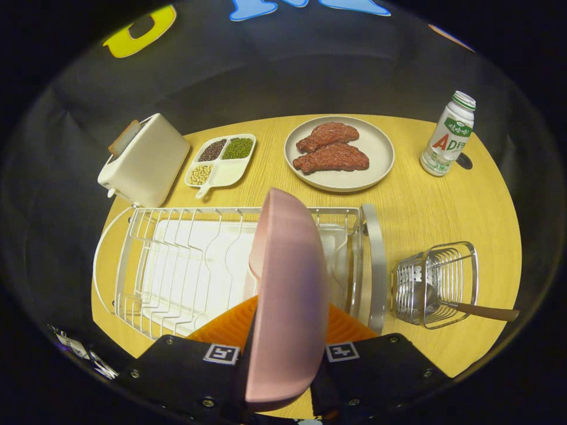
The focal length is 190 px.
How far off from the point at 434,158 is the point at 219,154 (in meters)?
0.440

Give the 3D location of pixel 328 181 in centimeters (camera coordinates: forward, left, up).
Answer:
(31.1, -7.4, 5.9)

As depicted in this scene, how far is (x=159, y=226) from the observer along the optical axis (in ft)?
1.151

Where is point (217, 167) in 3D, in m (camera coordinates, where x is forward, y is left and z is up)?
(0.391, 0.141, 0.111)

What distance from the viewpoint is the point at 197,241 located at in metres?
0.315

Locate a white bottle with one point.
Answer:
(448,134)

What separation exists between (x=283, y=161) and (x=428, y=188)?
10.97 inches

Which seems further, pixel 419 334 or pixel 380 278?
pixel 419 334

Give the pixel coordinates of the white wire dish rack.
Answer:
(183,265)

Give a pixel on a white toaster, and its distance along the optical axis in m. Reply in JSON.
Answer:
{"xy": [144, 159], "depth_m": 0.328}

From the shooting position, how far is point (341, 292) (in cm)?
21.6

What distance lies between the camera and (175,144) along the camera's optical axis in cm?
41.7

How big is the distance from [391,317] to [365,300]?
0.051 m

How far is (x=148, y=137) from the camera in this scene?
32.9cm

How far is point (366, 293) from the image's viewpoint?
8.61 inches

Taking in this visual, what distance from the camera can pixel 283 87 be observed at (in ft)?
1.250

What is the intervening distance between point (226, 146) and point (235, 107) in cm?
15.7

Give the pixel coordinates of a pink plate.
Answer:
(286, 295)

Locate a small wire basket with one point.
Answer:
(436,284)

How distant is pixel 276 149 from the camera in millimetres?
393

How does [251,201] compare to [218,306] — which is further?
[251,201]

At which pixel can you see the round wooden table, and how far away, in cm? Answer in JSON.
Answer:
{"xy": [419, 206], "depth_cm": 25.6}

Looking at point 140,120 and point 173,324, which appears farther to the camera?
point 140,120
